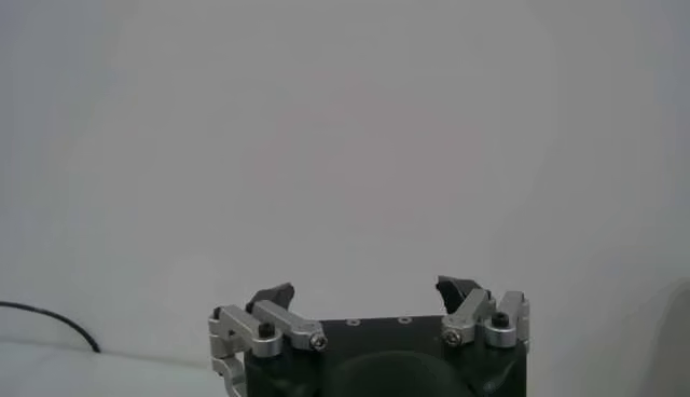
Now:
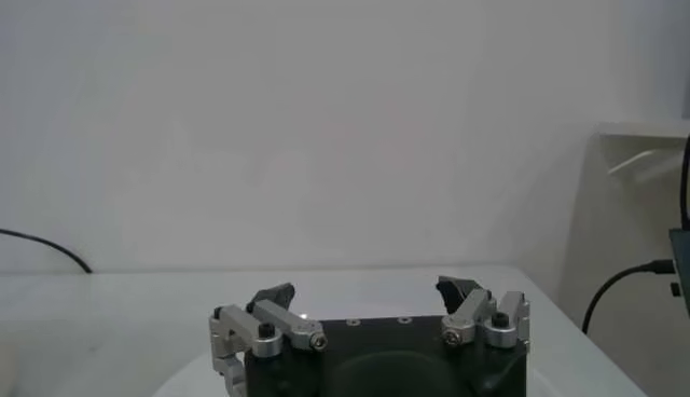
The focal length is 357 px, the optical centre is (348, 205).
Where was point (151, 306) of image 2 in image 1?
out of view
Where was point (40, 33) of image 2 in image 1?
[79, 113]
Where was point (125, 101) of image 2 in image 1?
[154, 188]
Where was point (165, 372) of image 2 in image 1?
out of view
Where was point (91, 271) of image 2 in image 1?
[99, 350]
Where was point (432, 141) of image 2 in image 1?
[484, 266]
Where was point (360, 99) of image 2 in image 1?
[407, 213]
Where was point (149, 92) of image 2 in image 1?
[179, 181]
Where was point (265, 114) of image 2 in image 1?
[300, 217]
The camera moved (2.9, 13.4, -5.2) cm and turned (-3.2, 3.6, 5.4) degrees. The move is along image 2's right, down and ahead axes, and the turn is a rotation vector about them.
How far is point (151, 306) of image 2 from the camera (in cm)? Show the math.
Match in image 1: out of view, so can't triangulate
Estimated depth ≈ 49.3 cm
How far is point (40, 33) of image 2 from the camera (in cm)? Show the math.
Match in image 1: (79, 113)
Lens distortion: small
Without the rotation = (79, 113) rotated by (3.2, -3.6, -5.4) degrees = (29, 115)
Parallax in y = 115 - 33 = 82 px
Pixels from centre = 115 - 205 = -90 px
Depth = (focal length · move down - pixels from centre · move ahead) / parallax = (357 · 13.4 - (-90) · (-5.2)) / 82 = (4783.8 - 468) / 82 = 4315.8 / 82 = 52.6 cm
